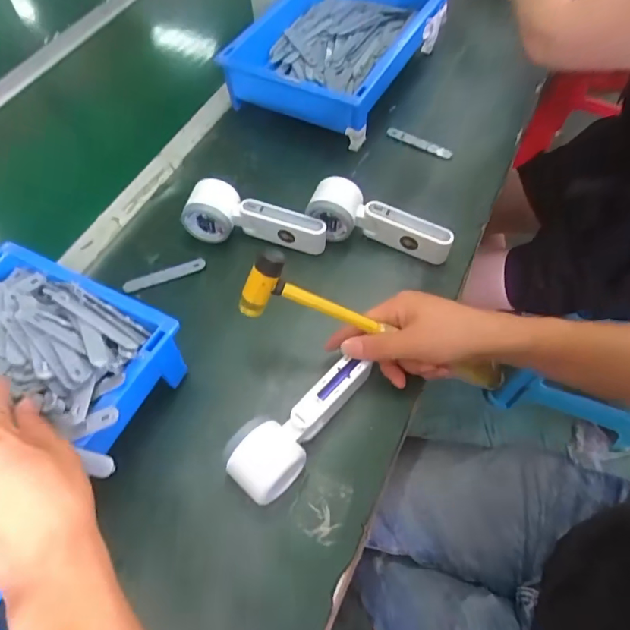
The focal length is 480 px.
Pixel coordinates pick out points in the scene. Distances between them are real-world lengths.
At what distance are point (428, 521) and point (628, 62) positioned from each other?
0.580 metres

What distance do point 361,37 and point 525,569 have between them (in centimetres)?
74.8

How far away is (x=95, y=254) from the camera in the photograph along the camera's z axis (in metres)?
0.586

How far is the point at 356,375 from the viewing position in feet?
1.464

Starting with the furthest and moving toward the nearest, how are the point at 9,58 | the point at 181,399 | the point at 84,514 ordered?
the point at 9,58, the point at 181,399, the point at 84,514

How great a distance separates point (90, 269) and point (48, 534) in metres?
0.366

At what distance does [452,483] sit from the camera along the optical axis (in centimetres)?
51.3

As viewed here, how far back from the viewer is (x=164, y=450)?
44.7 centimetres

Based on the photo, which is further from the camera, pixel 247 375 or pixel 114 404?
pixel 247 375

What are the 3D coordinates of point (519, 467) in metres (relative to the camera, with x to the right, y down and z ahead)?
(0.218, 0.163, 0.515)

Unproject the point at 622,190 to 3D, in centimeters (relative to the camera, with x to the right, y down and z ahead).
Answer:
(46.2, -18.6, 72.4)

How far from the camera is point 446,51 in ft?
2.657

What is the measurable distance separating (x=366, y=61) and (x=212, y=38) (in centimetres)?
124.7

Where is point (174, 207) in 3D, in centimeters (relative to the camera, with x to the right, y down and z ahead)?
(-17.9, -13.6, 61.2)

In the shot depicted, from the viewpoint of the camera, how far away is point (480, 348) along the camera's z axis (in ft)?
1.398

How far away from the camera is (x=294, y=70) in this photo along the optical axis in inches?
28.00

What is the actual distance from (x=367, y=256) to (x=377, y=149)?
7.08 inches

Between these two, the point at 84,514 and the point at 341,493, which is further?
the point at 341,493

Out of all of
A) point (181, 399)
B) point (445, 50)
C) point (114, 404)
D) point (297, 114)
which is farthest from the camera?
point (445, 50)

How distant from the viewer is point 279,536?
415 millimetres

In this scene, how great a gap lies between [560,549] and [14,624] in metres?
0.460

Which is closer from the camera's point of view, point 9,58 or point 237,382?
point 237,382

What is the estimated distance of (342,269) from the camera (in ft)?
1.836
